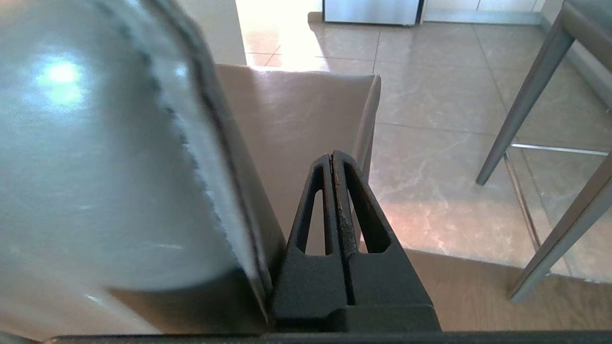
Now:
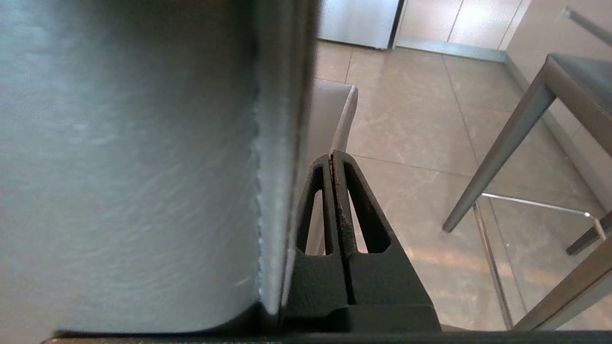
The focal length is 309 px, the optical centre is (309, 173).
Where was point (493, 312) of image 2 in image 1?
[526, 249]
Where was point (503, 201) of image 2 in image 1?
[538, 153]
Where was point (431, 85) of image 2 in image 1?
[461, 54]
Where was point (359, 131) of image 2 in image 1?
[392, 103]
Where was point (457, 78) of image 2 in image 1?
[488, 45]
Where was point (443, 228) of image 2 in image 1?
[477, 182]
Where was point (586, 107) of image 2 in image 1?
[596, 40]
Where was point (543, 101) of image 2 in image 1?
[561, 47]
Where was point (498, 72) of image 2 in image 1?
[533, 35]
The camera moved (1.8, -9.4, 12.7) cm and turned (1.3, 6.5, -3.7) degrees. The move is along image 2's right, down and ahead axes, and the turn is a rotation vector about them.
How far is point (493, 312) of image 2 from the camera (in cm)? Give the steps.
Match in image 1: (526, 249)
Lens distortion: small
Without the rotation = (526, 249) rotated by (-1.3, -6.5, 3.7) degrees = (473, 263)
Parallax in y = 263 − 312 = -49 px
Pixels from centre = 263 − 173 = 90 px
Depth = (focal length × move down − pixels from centre × move ahead) ÷ parallax = (309 × (-9.4) − 90 × 12.7) ÷ (-49) = (-2904.6 − 1143) ÷ (-49) = -4047.6 ÷ (-49) = 82.6 cm
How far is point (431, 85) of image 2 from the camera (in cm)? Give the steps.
Match in image 1: (461, 54)
Lens distortion: small
Without the rotation = (461, 54) rotated by (-1.3, -6.5, 3.7) degrees = (425, 76)
Parallax in y = 76 − 85 = -9 px, too small to triangulate
Depth by eye ≈ 182.3 cm
